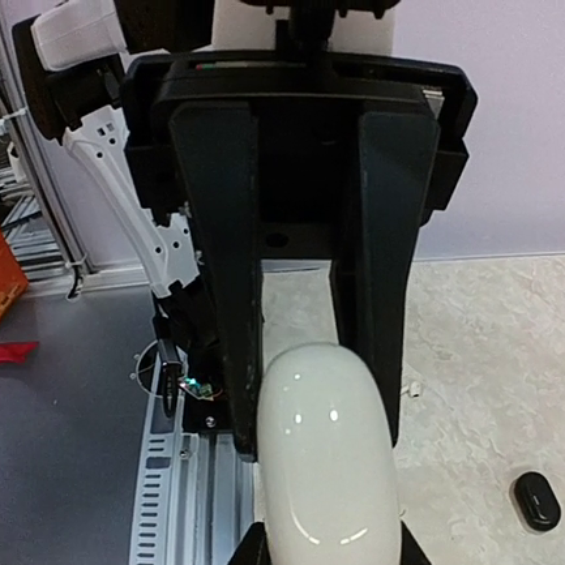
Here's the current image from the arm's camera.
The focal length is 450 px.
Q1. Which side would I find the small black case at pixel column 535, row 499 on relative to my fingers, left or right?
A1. right

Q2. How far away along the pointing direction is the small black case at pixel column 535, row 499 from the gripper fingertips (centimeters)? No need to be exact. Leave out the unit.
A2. 21

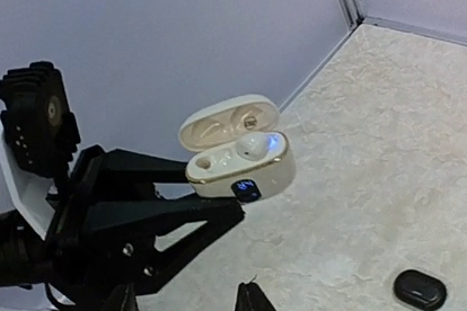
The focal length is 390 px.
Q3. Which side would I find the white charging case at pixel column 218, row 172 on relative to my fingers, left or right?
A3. right

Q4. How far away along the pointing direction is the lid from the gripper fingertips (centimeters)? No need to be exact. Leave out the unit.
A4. 11

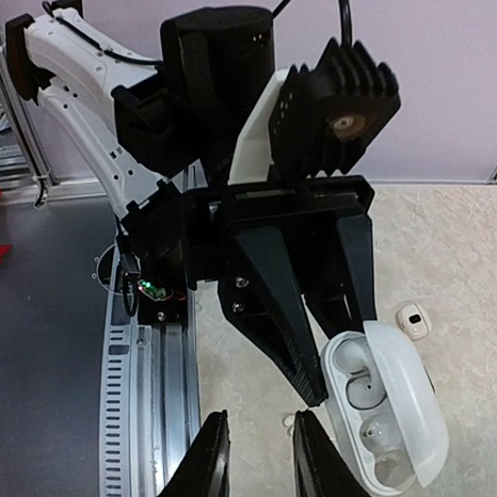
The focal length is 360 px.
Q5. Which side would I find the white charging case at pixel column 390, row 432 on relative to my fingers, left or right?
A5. right

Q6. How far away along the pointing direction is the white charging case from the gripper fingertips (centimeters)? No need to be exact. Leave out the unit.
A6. 1

